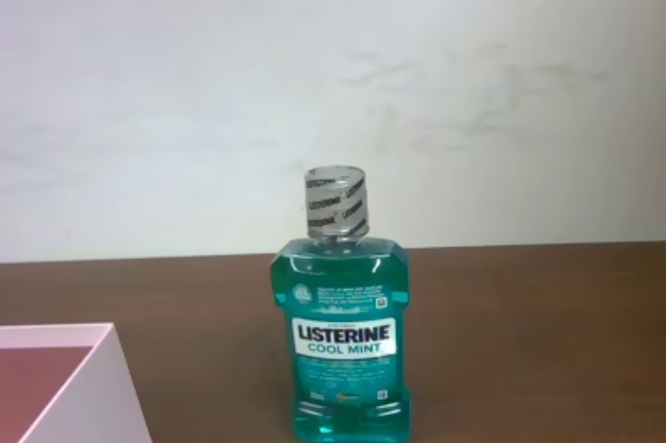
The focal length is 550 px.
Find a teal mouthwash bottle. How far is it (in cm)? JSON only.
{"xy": [341, 272], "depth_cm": 28.6}
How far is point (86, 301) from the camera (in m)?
0.524
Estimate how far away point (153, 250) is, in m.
0.625
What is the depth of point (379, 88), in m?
0.549
